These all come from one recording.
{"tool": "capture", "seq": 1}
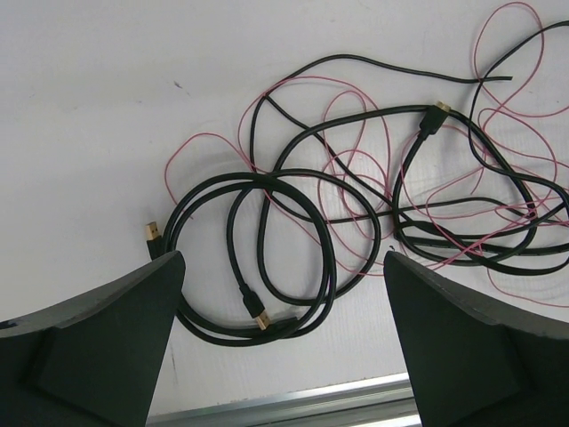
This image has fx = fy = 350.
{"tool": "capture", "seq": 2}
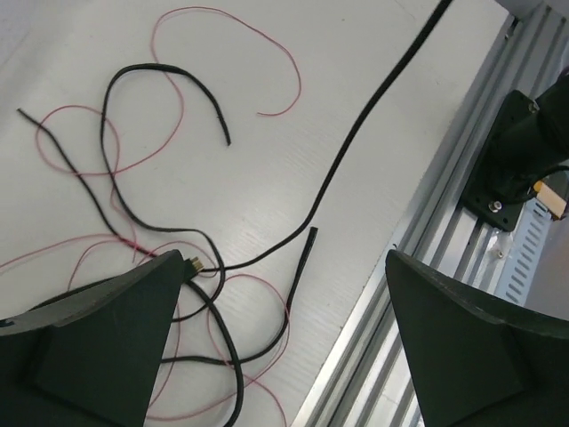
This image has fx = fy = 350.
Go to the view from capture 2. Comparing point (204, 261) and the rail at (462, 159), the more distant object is the rail at (462, 159).
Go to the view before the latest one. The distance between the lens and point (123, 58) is 273 millimeters.
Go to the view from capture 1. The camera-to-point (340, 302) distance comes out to 298 millimeters.
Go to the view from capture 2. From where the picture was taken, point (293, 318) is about 313 millimeters away.
